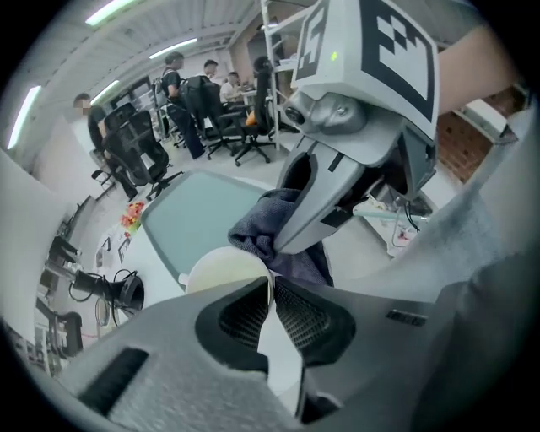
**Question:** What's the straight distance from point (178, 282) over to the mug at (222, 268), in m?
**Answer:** approximately 0.127 m

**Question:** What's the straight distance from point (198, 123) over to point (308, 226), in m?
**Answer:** approximately 1.959 m

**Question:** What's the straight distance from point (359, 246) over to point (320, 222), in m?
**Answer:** approximately 0.982 m

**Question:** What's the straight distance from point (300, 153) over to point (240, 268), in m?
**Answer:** approximately 0.127 m

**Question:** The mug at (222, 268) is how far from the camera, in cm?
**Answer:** approximately 12.5 cm

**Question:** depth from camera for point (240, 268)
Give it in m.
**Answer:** approximately 0.125 m

